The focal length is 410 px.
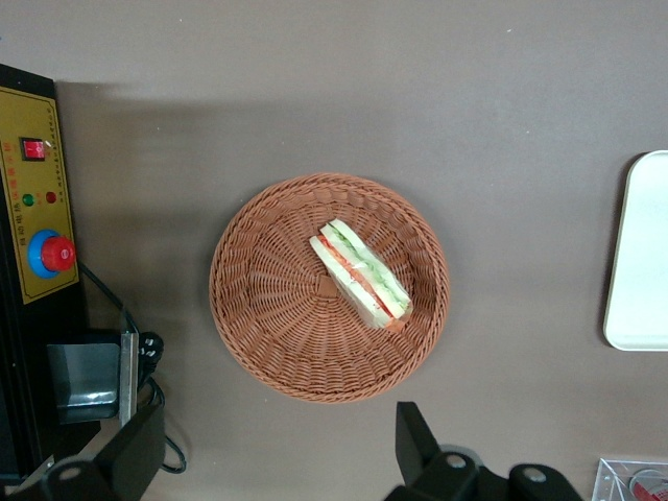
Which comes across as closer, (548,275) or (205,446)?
(548,275)

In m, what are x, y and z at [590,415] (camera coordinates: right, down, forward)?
(0.365, 0.231, 0.579)

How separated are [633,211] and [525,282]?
0.516ft

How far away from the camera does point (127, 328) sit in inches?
21.66

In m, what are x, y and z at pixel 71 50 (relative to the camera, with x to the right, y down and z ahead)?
(-0.323, -0.250, 0.491)

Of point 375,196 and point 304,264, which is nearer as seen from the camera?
point 375,196

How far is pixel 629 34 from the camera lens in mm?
474

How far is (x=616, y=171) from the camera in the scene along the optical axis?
50.6 centimetres

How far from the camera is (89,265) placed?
546 mm

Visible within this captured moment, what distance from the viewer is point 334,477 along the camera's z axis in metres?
0.609

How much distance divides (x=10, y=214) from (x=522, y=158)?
58.3 centimetres

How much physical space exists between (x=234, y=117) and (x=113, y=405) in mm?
402

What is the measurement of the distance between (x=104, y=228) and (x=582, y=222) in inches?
24.68

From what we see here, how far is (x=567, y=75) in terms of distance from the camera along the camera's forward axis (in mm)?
484

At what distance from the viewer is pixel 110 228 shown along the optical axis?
535 mm

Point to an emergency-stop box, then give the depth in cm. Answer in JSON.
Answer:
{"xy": [37, 198], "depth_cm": 45.8}

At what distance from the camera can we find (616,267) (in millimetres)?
527

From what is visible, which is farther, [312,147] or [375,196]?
[312,147]
